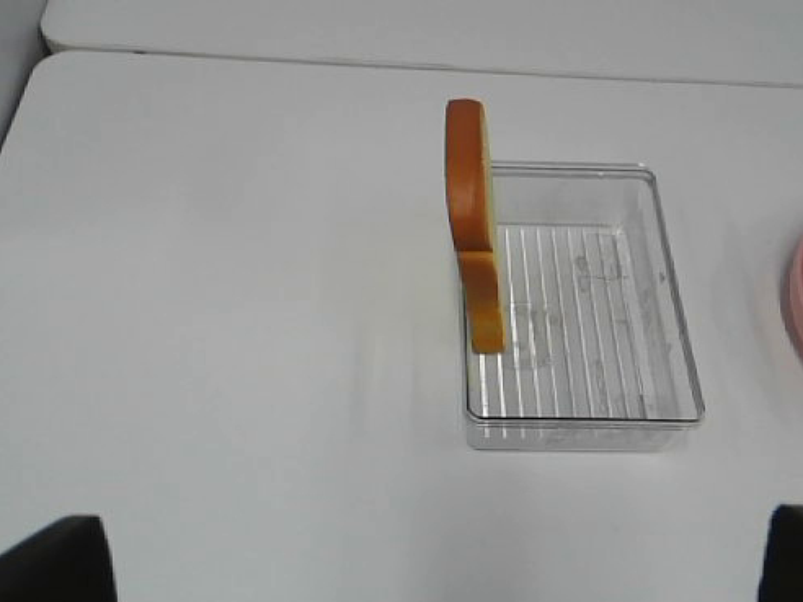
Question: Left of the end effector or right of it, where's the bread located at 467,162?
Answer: Right.

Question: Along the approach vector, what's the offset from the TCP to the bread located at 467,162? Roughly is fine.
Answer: 34 centimetres.

